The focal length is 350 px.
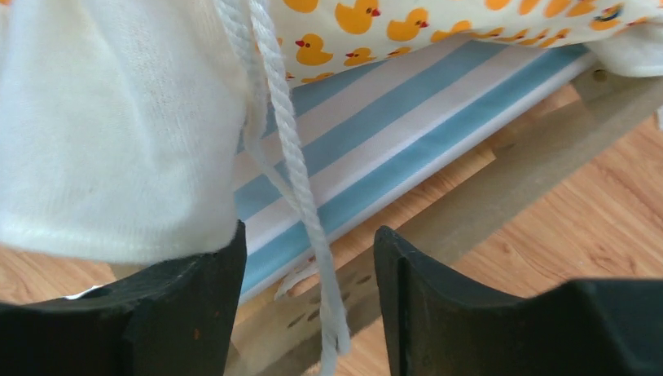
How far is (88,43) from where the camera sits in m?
0.10

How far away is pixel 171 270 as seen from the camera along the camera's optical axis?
9.2 centimetres

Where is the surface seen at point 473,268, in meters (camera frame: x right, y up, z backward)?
(0.136, -0.078, -0.338)

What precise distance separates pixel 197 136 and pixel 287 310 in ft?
0.49

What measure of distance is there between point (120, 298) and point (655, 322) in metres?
0.08

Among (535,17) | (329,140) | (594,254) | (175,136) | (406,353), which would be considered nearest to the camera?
(406,353)

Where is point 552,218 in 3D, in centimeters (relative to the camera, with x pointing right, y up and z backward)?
(22.4, -3.1, -35.7)

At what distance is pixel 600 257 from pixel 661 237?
0.08 meters

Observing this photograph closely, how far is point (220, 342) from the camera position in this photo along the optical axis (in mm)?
104

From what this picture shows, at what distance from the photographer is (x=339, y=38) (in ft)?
0.55

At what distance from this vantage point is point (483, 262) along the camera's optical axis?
34.0cm

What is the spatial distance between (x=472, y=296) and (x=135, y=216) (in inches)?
3.46

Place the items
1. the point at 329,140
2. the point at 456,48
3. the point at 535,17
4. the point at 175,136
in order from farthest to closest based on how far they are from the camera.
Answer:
1. the point at 456,48
2. the point at 329,140
3. the point at 535,17
4. the point at 175,136

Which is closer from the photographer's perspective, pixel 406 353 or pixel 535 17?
pixel 406 353

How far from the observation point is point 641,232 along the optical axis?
14.57 inches

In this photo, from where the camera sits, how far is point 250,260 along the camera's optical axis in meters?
0.21

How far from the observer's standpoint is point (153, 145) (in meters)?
0.10

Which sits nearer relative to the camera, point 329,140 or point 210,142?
point 210,142

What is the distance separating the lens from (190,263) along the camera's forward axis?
0.315ft

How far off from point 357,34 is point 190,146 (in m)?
0.11

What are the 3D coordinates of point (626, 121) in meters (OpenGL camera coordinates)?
(0.171, 0.039, -0.205)

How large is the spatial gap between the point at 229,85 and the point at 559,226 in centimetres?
36.8

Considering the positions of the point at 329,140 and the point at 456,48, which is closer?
the point at 329,140
